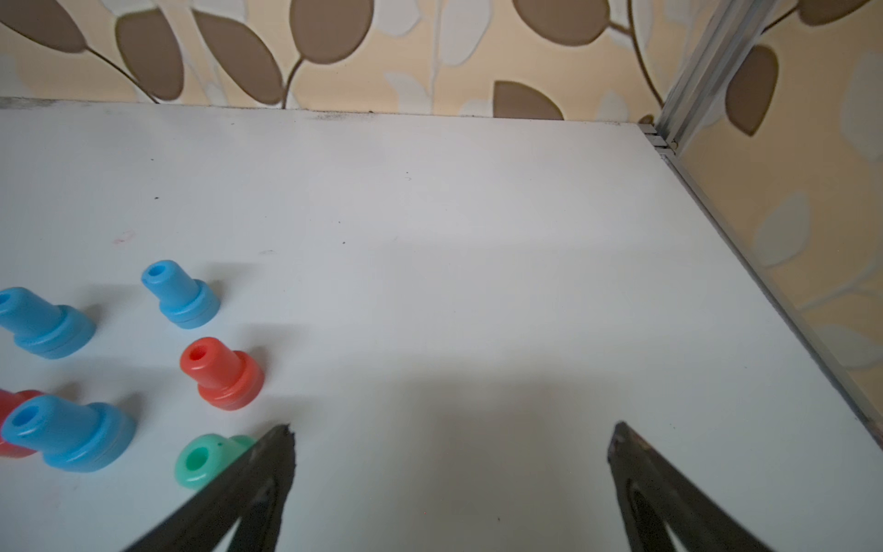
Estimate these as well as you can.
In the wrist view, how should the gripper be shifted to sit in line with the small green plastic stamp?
9 centimetres to the left, 2 centimetres down
